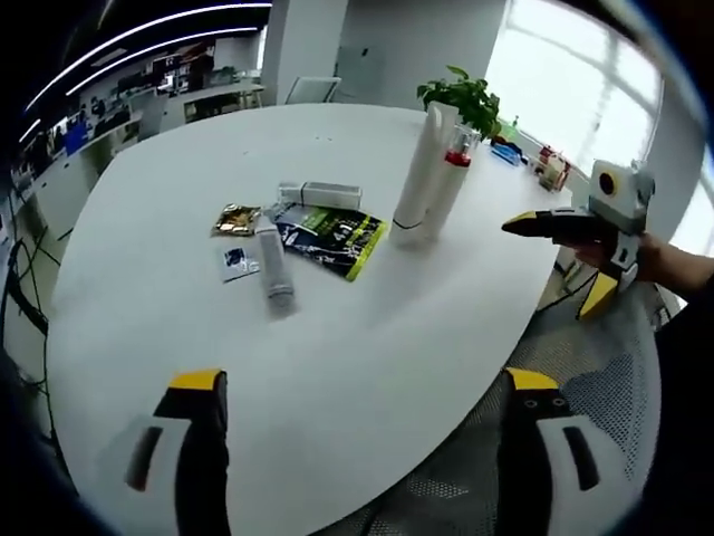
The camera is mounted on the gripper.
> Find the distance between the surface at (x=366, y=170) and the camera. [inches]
~17.9 inches
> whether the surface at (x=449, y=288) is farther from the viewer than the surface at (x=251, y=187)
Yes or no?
No
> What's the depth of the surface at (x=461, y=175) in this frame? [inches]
~10.2 inches
